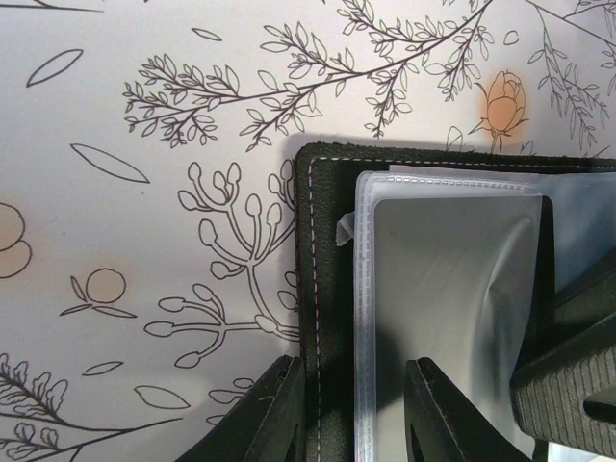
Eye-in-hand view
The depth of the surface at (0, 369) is 7.8cm.
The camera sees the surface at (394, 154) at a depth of 10.4cm.
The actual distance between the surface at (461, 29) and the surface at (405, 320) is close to 8.2cm.
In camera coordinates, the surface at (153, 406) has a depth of 8.8cm.
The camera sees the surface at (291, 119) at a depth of 9.5cm.
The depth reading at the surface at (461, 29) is 11.3cm.
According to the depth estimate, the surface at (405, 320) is 10.0cm from the camera.
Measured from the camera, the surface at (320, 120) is 9.8cm away.
